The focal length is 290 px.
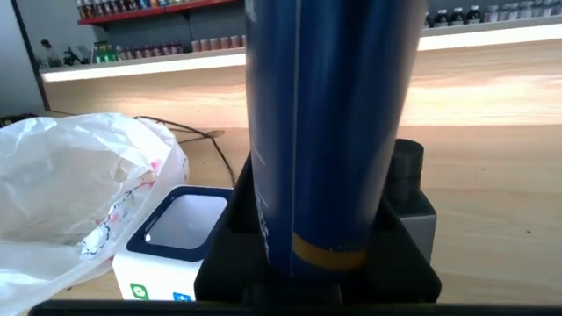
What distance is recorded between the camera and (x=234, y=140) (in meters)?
0.549

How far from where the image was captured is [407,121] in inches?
22.00

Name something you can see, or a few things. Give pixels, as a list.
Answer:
- tube [325, 132]
- dark cap [407, 161]
